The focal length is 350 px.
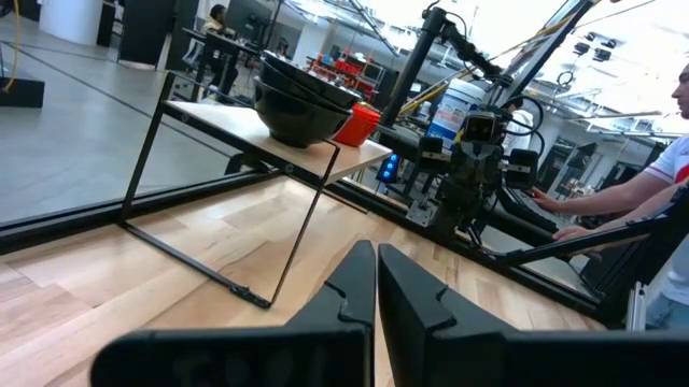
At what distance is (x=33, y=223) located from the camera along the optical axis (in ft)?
1.223

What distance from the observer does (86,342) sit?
30.4 cm

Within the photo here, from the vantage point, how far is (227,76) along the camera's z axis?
13.152 ft

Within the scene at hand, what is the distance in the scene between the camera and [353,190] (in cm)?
107.2

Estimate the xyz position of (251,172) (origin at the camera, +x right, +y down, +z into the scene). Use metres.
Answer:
(-0.227, -0.058, 0.824)

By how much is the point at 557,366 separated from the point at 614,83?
5.377 meters

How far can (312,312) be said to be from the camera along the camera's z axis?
0.209 ft

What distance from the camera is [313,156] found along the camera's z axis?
47.2 centimetres

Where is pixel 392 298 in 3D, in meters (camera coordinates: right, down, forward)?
(0.011, 0.024, 0.081)

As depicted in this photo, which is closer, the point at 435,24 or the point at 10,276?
the point at 10,276

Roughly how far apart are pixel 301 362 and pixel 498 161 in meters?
0.753

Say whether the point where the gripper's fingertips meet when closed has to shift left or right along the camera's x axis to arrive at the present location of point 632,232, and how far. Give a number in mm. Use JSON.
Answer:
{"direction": "right", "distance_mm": 672}

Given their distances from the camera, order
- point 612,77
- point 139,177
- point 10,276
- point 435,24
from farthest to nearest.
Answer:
point 612,77 > point 435,24 > point 139,177 > point 10,276

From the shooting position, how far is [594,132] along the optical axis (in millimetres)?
4285

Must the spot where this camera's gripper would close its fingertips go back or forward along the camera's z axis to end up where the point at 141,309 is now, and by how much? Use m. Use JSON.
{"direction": "forward", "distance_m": 0.251}

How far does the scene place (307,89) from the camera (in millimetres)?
401

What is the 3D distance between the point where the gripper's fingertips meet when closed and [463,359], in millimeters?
62

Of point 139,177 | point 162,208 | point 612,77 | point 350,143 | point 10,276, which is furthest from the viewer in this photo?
point 612,77

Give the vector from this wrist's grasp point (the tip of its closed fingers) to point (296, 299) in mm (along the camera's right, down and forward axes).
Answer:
(-81, 124, 378)

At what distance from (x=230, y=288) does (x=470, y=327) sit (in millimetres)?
435

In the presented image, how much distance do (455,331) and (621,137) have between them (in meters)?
5.314

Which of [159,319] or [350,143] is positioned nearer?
[159,319]

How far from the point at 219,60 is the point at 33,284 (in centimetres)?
417.7

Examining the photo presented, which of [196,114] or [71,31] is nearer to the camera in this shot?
[196,114]

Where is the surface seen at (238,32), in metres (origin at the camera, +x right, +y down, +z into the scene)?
(-1.323, -1.997, 4.208)

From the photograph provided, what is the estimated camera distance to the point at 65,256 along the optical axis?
1.242 feet

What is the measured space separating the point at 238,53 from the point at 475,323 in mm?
4461
